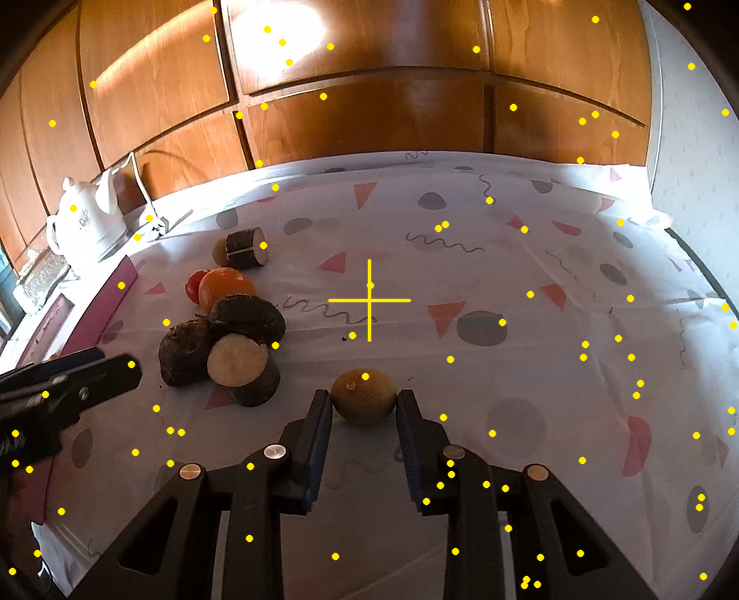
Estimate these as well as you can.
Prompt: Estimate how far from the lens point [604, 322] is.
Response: 144 mm

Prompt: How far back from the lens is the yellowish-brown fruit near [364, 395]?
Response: 112 mm

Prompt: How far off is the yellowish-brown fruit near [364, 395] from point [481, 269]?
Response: 140 mm

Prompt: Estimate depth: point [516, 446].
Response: 105 mm

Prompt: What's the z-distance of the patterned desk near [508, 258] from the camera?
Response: 204 mm

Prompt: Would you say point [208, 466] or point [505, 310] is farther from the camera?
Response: Point [505, 310]

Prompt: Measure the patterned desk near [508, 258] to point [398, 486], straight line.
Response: 187 mm

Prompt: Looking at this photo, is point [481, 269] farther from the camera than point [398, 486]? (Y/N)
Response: Y

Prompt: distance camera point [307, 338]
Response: 167 mm

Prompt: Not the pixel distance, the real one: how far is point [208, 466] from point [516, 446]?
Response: 144 mm

